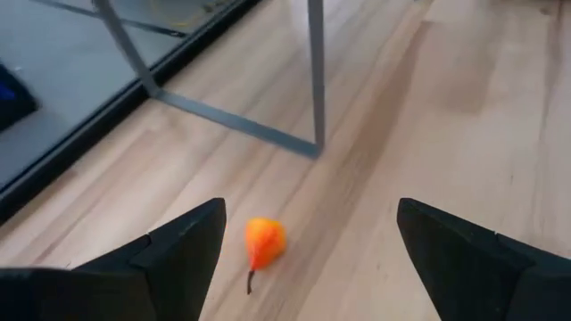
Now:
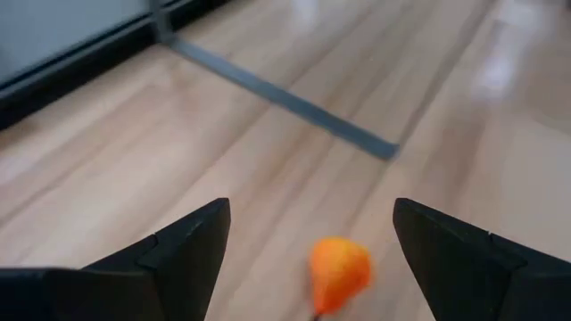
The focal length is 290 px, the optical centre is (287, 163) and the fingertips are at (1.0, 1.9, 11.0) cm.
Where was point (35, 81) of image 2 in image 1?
[71, 142]
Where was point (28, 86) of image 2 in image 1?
[67, 146]
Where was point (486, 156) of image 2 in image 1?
[395, 143]
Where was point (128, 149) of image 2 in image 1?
[134, 179]
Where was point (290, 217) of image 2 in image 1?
[242, 208]
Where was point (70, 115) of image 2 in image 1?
[95, 162]
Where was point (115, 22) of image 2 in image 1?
[118, 89]
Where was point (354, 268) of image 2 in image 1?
[271, 238]
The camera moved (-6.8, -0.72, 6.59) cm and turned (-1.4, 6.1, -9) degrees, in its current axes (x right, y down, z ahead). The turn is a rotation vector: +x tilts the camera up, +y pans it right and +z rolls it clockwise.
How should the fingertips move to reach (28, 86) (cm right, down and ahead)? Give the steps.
In image 1: (67, 146)
Lens distortion: small
Without the rotation = (67, 146) rotated by (1.4, -6.1, 9) degrees = (20, 97)
Parallax in y = 97 − 86 = 11 px
Pixels from centre = 97 − 163 = -66 px
Depth = (focal length × move down − pixels from centre × move ahead) / parallax = (290 × (-0.72) − (-66) × 6.59) / 11 = (-208.8 − (-434.94)) / 11 = 226.14 / 11 = 20.6 cm
Right of the camera ≈ -18.7 cm
Down from the camera ≈ -5.5 cm
Offset = (right, down, depth) − fingertips = (-18.7, -5.5, 20.6) − (1.0, 1.9, 11.0) = (-19.7, -7.4, 9.6) cm
Between the fingers? no
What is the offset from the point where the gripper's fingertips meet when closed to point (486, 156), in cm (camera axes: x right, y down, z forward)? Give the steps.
In image 1: (395, 143)
Lens distortion: small
Without the rotation = (395, 143) rotated by (1.4, -6.1, 9) degrees = (364, 151)
Parallax in x = 364 − 486 = -122 px
Pixels from centre = 364 − 287 = 77 px
Depth = (focal length × move right − pixels from centre × move ahead) / parallax = (290 × (-6.8) − 77 × 6.59) / (-122) = (-1972 − 507.43) / (-122) = -2479.43 / (-122) = 20.3 cm
Right of the camera ≈ 14.1 cm
Down from the camera ≈ -0.5 cm
Offset = (right, down, depth) − fingertips = (14.1, -0.5, 20.3) − (1.0, 1.9, 11.0) = (13.1, -2.4, 9.3) cm
Between the fingers? no
